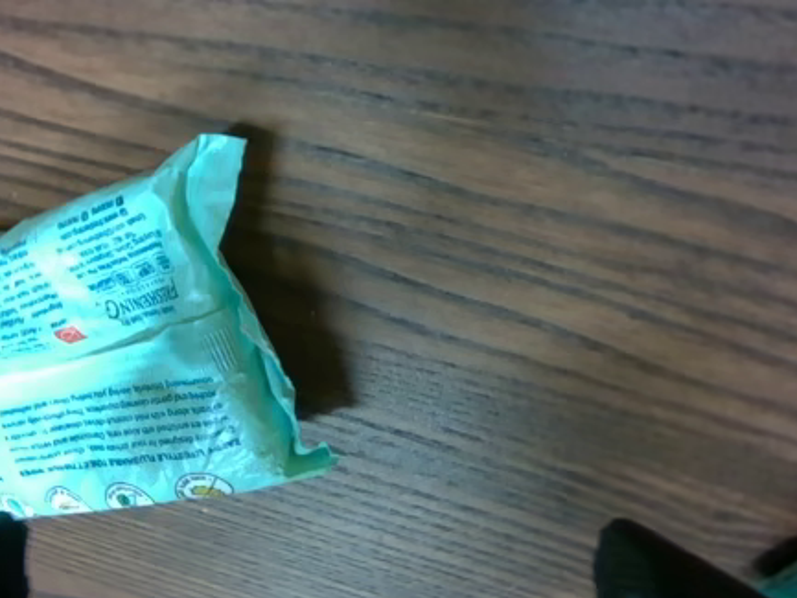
sideways alignment to the crinkled green-and-white packet at x=56, y=350 (cm; positive means right): -6
depth reading for the crinkled green-and-white packet at x=56, y=350 (cm): 13
